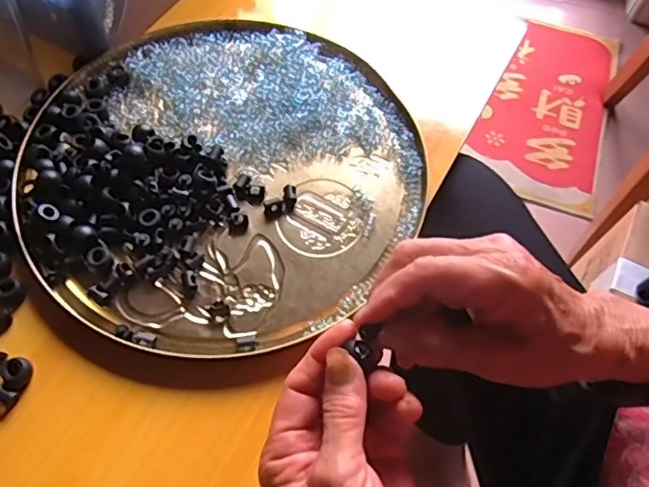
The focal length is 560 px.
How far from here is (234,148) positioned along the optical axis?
0.42 metres

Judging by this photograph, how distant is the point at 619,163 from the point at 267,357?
3.229 ft

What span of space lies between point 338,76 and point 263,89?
0.06m

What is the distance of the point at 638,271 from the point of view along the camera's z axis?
2.093 ft

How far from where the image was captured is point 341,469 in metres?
0.25

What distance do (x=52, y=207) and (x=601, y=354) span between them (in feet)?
1.14

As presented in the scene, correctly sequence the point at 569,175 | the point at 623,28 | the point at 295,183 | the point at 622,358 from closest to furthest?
the point at 622,358 < the point at 295,183 < the point at 569,175 < the point at 623,28

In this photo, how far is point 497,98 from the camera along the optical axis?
3.822 feet

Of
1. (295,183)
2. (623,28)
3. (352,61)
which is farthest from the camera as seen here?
(623,28)

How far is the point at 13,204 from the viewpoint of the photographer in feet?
1.27

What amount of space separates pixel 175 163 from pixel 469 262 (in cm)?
23.5

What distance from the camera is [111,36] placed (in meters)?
0.46

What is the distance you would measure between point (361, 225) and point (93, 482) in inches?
9.34

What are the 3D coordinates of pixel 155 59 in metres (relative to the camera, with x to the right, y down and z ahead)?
(-0.141, -0.153, 0.460)

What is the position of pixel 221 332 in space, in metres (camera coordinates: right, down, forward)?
(-0.068, 0.058, 0.362)

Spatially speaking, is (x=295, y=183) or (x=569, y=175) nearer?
(x=295, y=183)

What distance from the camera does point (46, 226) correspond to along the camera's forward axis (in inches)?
14.64

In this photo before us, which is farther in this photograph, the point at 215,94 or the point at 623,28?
the point at 623,28

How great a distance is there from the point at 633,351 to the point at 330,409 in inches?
6.26

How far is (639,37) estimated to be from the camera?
4.172 feet

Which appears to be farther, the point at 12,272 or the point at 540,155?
the point at 540,155

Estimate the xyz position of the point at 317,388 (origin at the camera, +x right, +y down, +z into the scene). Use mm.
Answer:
(-4, 77, 293)

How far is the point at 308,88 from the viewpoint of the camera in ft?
1.47
